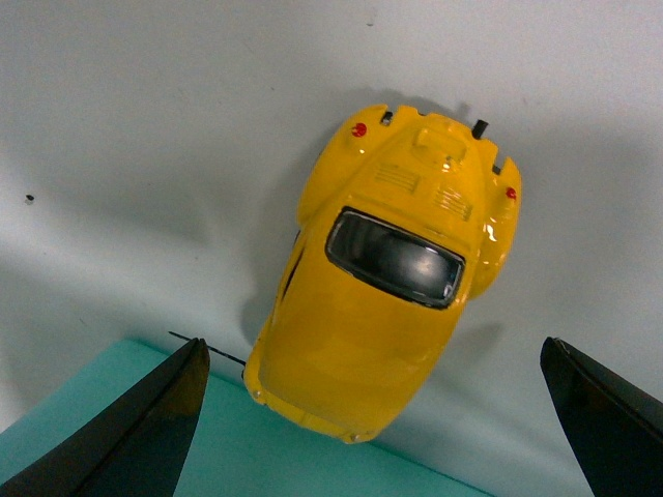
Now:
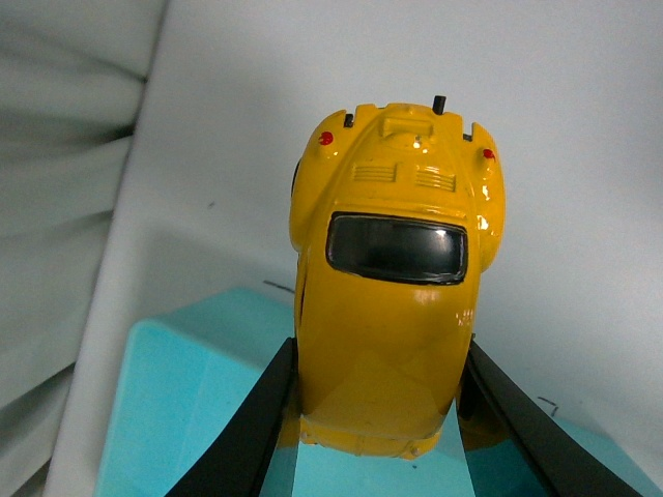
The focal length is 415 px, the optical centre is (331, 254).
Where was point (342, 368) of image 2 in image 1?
moved
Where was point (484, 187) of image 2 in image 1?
moved
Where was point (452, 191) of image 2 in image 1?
moved
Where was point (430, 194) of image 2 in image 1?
moved
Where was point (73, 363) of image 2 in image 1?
out of view
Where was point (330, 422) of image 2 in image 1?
moved
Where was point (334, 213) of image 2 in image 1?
moved
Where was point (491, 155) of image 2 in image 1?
moved
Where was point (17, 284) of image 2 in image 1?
out of view
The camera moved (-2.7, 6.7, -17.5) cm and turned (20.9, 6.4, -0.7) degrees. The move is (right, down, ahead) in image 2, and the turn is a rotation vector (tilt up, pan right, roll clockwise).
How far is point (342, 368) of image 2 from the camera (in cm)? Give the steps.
Match in image 1: it moved, so can't triangulate
Depth by eye ≈ 8.3 cm
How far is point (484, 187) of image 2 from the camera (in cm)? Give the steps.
Match in image 1: it moved, so can't triangulate
Depth by eye ≈ 8.2 cm
